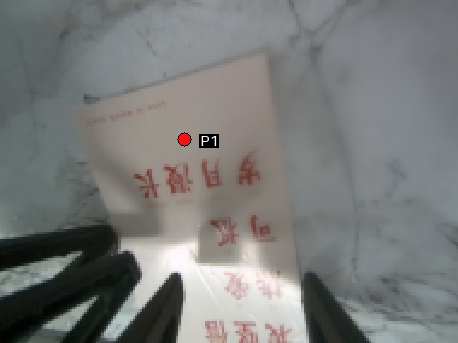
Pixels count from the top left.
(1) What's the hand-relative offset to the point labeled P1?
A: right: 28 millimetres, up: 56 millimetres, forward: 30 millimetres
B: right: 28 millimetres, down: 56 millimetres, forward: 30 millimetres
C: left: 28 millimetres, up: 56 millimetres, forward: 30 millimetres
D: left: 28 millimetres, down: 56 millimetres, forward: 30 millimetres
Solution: C
